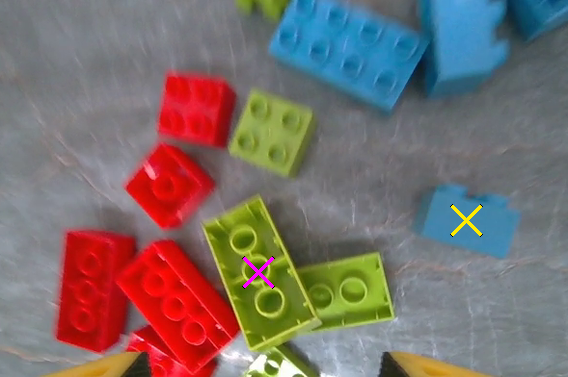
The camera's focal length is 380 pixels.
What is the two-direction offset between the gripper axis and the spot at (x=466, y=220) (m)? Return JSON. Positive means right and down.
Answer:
{"right_m": 0.079, "down_m": -0.011}
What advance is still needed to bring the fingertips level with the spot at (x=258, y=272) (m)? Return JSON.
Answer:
{"result_m": 0.080}
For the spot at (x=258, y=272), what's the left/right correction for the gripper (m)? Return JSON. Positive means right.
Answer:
{"right_m": -0.003}
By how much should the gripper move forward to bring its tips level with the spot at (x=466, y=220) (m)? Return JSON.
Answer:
{"result_m": 0.064}
